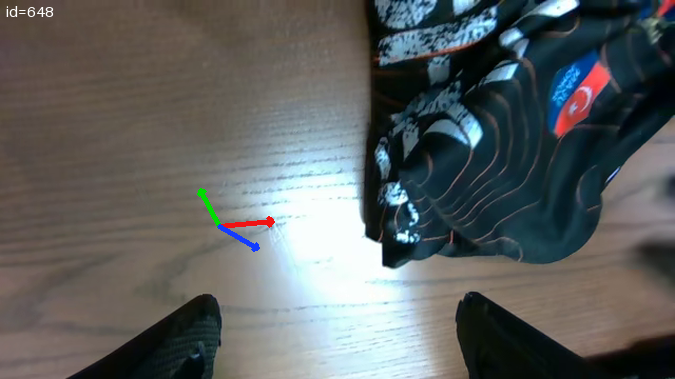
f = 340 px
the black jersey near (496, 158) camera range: 14.4 cm
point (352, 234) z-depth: 22.4 cm
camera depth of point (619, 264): 26.8 cm
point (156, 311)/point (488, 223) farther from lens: point (156, 311)
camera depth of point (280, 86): 17.8 cm
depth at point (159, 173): 19.0 cm
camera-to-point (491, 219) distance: 16.2 cm
